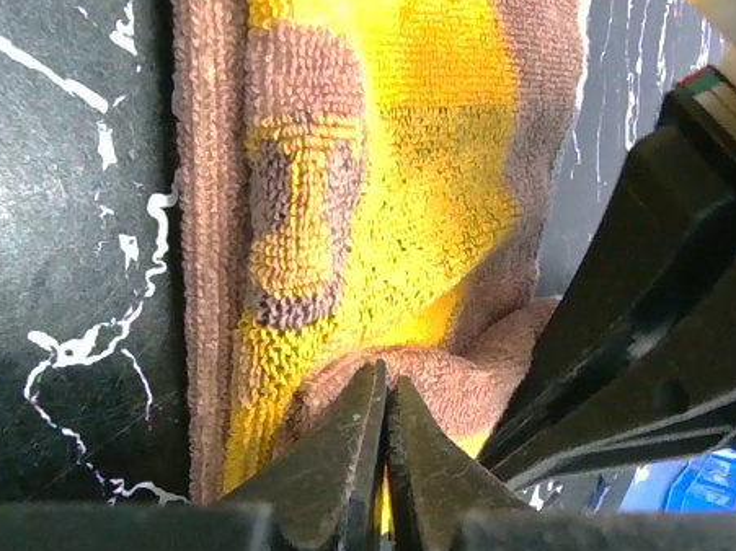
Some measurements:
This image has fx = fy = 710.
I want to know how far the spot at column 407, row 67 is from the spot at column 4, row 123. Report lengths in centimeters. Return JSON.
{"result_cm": 6.7}
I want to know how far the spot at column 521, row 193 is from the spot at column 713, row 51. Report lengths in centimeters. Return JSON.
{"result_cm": 35.9}
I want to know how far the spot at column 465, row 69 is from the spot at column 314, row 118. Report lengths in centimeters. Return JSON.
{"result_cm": 5.0}
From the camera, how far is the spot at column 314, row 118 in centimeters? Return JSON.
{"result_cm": 10.2}
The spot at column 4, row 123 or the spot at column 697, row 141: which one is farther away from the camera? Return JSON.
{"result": "spot at column 697, row 141"}
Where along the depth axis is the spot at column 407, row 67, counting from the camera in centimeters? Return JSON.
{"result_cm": 12.5}
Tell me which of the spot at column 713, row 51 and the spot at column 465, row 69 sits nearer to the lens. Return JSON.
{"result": "spot at column 465, row 69"}
